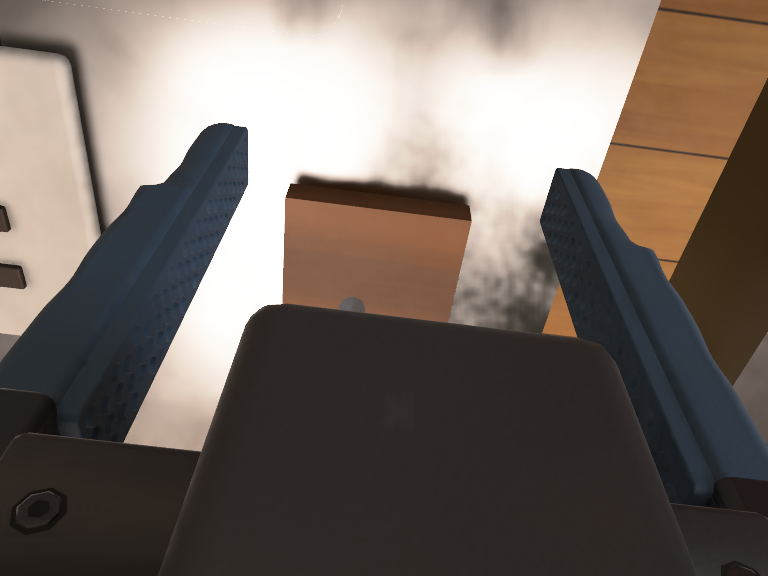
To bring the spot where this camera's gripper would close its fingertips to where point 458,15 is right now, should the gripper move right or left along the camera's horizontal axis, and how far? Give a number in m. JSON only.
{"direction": "right", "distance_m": 0.020}

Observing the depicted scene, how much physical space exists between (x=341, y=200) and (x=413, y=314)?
0.193 feet

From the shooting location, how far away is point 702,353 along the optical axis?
10.5 cm

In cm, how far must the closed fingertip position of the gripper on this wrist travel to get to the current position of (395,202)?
6.9

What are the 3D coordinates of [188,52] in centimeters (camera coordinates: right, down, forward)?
(-6.7, -8.0, 21.0)

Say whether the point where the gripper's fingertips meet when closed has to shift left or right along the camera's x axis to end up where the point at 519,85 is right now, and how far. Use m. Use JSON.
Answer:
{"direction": "right", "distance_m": 0.043}

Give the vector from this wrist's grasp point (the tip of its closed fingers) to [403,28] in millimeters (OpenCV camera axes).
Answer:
(2, -55, 37)

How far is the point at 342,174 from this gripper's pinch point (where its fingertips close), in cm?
7.2

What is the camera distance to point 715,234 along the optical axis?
29.1 cm

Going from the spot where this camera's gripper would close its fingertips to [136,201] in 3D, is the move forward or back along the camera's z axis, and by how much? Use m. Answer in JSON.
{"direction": "back", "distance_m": 0.044}

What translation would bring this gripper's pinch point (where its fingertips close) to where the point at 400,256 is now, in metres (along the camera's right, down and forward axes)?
(0.002, 0.018, 0.075)

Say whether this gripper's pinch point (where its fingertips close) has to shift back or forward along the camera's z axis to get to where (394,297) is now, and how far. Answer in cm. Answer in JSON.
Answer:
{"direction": "forward", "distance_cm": 8.7}

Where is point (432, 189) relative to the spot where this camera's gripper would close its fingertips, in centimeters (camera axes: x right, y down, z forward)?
(1.5, -0.8, 7.1)

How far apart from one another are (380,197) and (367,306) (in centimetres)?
4.7

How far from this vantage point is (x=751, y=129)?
0.272 meters

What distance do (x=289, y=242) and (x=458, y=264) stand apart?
0.219ft

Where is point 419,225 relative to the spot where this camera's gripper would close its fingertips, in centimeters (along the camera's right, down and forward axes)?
(0.9, 0.7, 6.6)

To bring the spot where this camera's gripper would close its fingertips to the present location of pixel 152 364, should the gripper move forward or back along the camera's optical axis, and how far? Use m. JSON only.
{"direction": "back", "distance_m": 0.061}

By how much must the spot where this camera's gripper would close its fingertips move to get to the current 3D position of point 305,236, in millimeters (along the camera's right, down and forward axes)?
(-34, 10, 71)

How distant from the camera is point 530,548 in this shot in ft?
0.116
